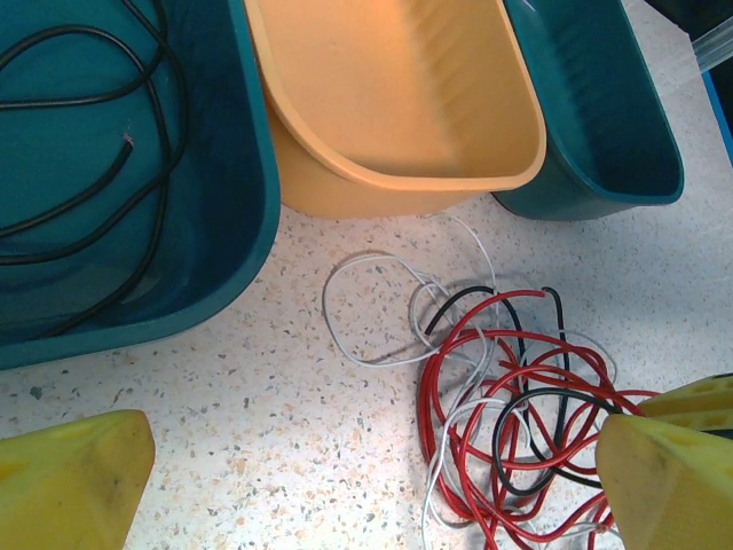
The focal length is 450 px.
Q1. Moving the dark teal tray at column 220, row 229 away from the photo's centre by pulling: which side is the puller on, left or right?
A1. left

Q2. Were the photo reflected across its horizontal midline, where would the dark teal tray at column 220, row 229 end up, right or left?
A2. left

